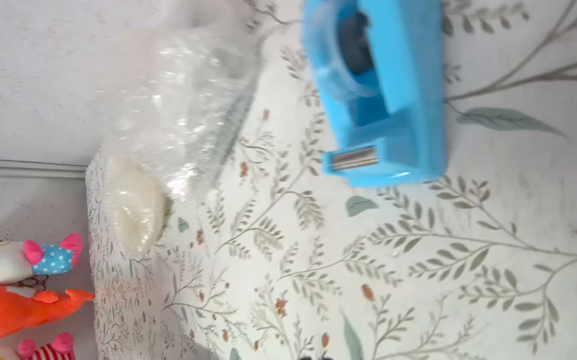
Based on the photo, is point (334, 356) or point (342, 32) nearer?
point (342, 32)

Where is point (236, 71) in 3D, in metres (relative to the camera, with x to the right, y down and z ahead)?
(-0.038, -0.077, 0.243)

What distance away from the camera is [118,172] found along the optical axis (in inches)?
14.66

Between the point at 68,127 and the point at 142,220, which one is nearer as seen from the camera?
the point at 142,220

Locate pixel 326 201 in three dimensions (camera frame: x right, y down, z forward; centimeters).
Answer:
(2.6, 1.4, 19.8)

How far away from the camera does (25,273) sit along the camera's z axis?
0.695m

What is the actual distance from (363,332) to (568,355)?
9.7cm

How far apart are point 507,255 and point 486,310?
2.5 cm

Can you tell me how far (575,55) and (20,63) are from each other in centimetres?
61.6

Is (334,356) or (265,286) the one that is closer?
(334,356)

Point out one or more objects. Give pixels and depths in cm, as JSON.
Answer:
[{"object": "blue plastic tape dispenser", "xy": [378, 68], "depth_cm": 13.3}]

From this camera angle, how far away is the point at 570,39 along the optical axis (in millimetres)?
108

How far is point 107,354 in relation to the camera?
0.667 meters

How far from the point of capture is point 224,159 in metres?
0.299

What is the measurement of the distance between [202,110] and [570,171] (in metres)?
0.224

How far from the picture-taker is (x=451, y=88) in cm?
14.0

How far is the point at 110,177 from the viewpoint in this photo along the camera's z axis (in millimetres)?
379

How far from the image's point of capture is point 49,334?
2.354 ft
